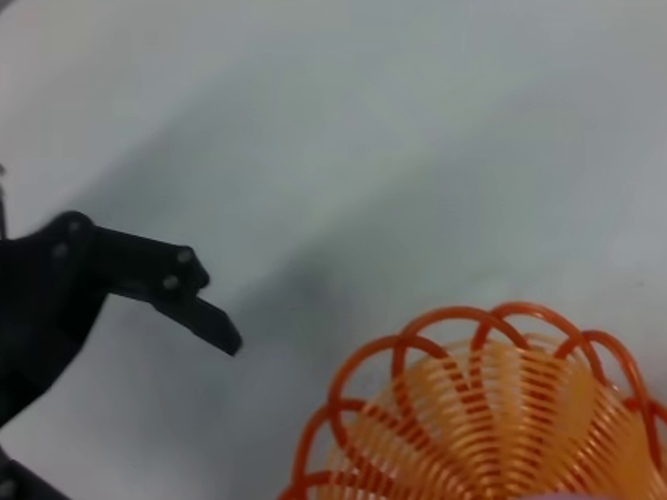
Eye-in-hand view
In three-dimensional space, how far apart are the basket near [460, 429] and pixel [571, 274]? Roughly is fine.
About 0.07 m apart.

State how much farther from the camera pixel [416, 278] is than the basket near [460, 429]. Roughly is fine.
Estimated 0.06 m.

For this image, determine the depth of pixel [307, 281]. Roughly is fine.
0.38 m or so.

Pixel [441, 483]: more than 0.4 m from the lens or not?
no

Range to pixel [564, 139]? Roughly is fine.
Close to 0.35 m.

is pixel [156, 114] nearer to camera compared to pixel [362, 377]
no

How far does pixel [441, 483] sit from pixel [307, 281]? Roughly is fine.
Roughly 0.12 m.

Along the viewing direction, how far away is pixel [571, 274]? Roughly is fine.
I'd estimate 0.32 m.

